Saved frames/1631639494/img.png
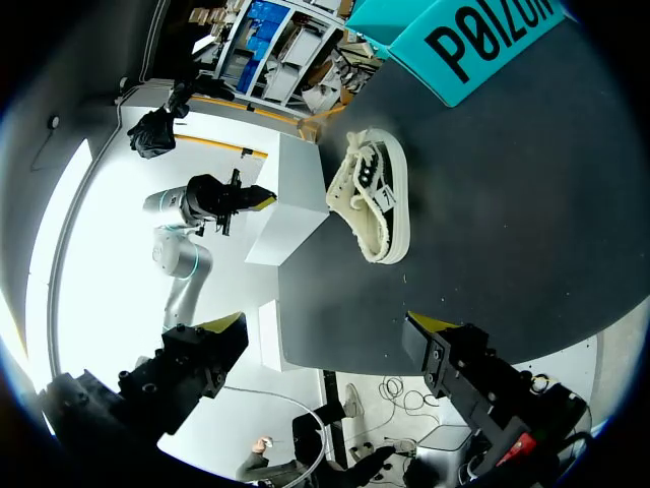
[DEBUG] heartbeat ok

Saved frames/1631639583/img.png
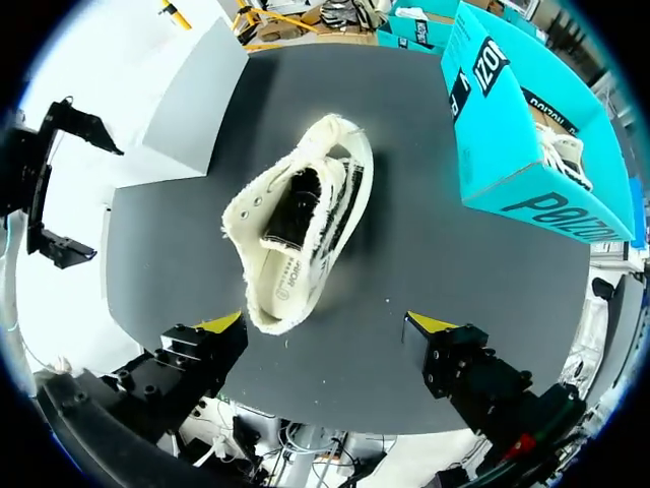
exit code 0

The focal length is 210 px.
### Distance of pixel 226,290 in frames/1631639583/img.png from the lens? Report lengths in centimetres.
28

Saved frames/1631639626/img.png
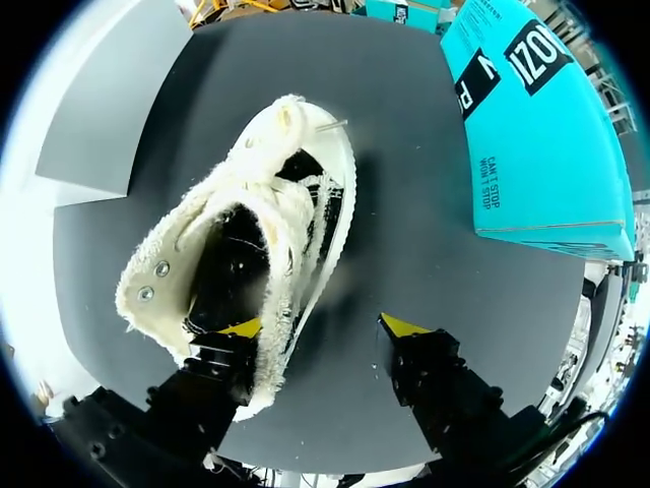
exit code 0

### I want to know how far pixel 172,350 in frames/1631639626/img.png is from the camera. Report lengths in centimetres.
9

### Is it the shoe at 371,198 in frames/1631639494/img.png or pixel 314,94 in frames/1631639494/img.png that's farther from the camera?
pixel 314,94 in frames/1631639494/img.png

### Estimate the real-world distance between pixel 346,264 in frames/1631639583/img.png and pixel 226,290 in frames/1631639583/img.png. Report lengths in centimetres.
18

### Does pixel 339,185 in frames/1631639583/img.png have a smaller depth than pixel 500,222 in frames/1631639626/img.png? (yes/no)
no

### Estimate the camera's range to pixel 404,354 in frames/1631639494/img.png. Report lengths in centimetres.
30

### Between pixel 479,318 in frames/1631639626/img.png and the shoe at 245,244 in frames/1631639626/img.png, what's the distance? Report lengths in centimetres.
23

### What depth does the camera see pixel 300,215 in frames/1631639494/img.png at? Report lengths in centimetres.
53

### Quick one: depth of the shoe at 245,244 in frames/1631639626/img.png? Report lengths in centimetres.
10

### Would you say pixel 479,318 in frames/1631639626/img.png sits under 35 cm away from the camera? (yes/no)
yes

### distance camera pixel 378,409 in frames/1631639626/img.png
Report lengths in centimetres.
17

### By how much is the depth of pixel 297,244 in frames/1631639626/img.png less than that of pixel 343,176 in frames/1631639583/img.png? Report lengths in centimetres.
10

